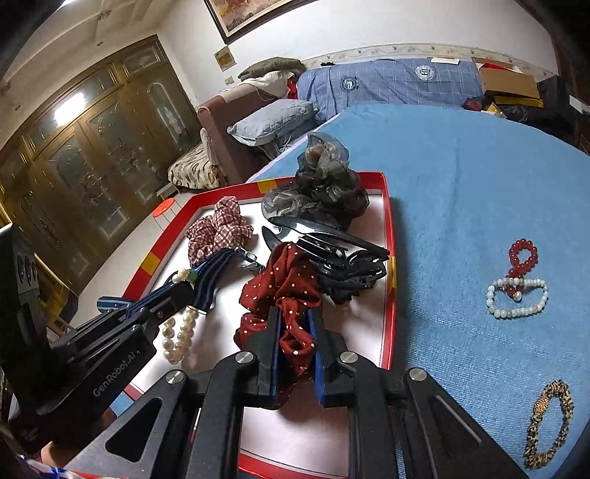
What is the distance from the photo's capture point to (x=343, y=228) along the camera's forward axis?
0.579ft

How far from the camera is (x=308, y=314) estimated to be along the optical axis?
10.8cm

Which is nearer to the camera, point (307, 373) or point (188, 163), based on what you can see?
point (307, 373)

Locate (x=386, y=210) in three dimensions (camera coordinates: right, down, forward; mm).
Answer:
(83, -38, 181)

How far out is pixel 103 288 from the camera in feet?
6.439

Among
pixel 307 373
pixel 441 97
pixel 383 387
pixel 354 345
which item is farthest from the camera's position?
pixel 441 97

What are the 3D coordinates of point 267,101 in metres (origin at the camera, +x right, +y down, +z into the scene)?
(-0.193, -1.253, 1.535)

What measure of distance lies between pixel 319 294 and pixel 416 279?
83 millimetres

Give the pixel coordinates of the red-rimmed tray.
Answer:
(387, 236)

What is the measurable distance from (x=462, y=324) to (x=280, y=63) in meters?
2.100

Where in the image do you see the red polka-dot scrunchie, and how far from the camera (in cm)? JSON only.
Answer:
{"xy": [284, 287], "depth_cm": 11.9}

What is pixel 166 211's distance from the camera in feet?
6.574

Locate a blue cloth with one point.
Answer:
(479,177)

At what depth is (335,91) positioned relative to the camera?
132.8cm

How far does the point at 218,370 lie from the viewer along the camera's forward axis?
6.8 cm

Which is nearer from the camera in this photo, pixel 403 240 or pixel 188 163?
pixel 403 240

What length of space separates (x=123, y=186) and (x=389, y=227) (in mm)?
3405

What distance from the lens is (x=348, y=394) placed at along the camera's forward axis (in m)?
0.062

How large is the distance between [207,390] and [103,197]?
11.172 feet

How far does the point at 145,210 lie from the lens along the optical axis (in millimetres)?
2766
